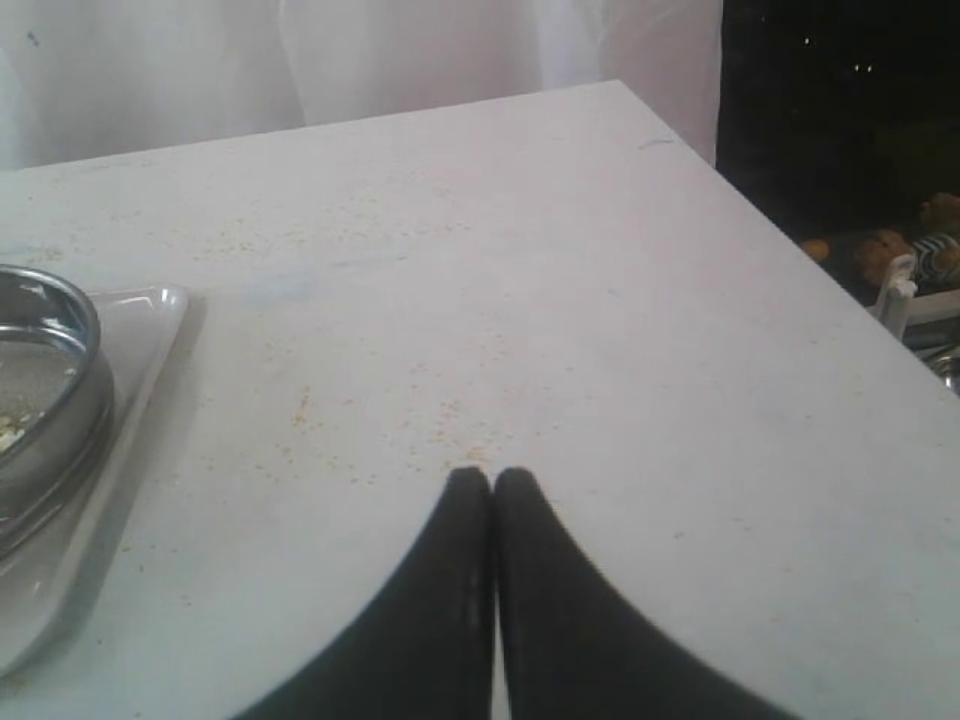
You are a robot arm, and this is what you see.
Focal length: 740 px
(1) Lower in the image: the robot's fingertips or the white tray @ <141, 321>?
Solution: The robot's fingertips.
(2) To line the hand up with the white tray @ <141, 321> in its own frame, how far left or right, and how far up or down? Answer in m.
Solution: 0.200m left, 0.077m down.
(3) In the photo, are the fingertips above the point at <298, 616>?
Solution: Yes.
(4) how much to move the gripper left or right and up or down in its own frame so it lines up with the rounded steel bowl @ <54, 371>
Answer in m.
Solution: 0.225m left, 0.087m down.
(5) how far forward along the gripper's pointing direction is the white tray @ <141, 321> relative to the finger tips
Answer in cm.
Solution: 32.1cm.
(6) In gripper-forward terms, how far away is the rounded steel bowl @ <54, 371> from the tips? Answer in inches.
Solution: 10.6in.
